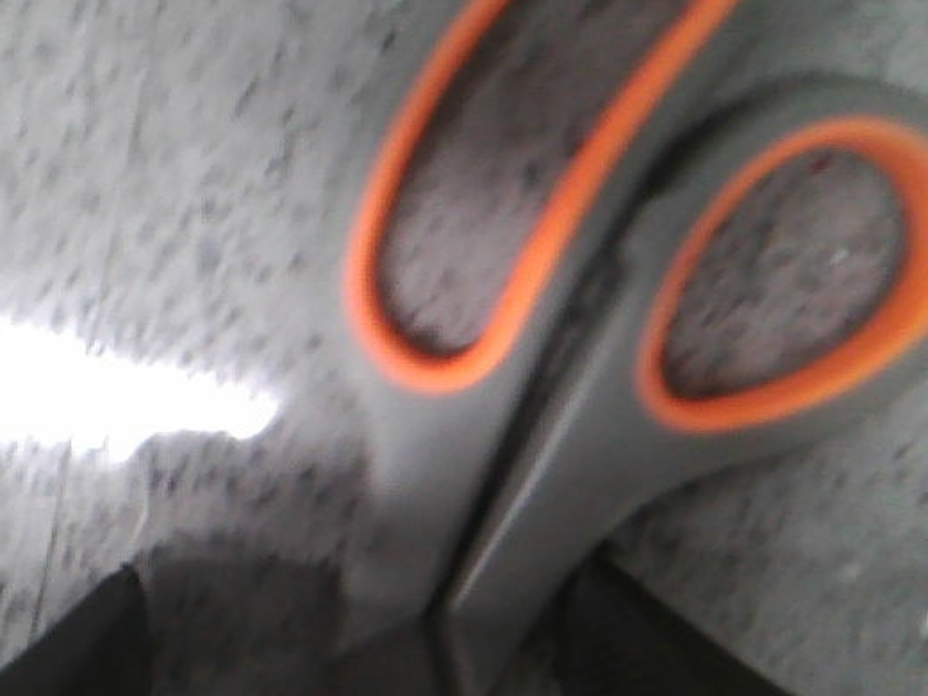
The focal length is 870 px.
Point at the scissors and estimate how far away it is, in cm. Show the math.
Location: (502, 480)
Opposite edges: (361, 402), (856, 419)
Size in the image = √((856 - 361)² + (419 - 402)²) = 495 px
Real size ≈ 6.3 cm
Depth = focal length × real size / size in the image = 870 × 6.3 / 495 = 11.1 cm
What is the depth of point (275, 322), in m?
0.113
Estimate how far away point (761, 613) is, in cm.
11.9
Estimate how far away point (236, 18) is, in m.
0.108
